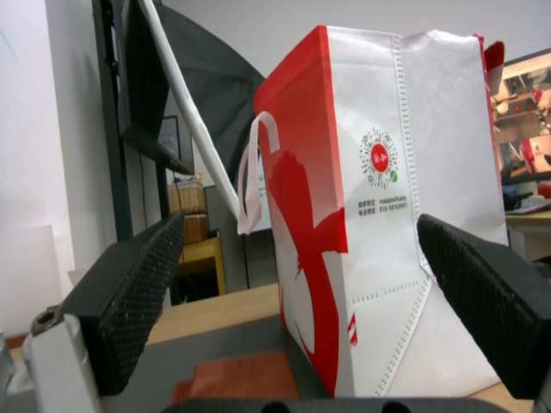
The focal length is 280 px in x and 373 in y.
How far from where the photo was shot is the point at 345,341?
27.6cm

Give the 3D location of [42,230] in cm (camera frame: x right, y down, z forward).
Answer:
(-67.3, 4.6, 79.7)

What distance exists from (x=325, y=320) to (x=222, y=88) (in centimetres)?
94.4

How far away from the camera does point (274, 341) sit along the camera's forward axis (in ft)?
1.673

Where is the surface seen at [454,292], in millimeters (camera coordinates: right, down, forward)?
(66, 23, 102)

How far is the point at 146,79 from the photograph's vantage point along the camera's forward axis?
100.3 centimetres

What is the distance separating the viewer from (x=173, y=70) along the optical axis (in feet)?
3.079

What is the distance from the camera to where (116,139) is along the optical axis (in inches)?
36.32

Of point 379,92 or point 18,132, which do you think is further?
point 18,132

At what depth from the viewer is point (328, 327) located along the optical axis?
0.306 metres

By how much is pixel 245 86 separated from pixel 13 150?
30.90 inches

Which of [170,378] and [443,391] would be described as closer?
[443,391]

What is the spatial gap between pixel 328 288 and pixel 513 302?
0.222 m

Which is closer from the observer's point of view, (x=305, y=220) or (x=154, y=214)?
(x=305, y=220)

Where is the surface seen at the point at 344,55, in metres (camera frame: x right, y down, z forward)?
(0.066, -0.112, 0.269)

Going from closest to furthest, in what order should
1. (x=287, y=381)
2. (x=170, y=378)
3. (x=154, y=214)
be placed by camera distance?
(x=287, y=381) → (x=170, y=378) → (x=154, y=214)

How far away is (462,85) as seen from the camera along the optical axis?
30.6 cm

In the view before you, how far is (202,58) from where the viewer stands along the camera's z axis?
1.038 meters

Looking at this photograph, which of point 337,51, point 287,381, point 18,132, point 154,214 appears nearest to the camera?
point 337,51

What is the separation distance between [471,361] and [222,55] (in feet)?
3.560

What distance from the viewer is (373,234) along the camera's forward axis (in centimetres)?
27.8

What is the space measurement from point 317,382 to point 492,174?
28.2 centimetres

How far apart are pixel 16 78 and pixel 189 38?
1.685 feet
